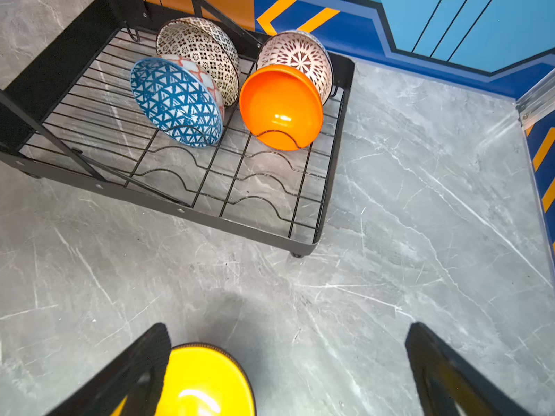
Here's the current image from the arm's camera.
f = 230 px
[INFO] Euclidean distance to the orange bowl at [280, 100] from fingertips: 11.9 inches
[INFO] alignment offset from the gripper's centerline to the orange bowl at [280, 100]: left 0.8 inches, up 2.4 inches
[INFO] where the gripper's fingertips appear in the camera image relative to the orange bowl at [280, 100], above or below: below
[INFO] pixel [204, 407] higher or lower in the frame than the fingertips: lower
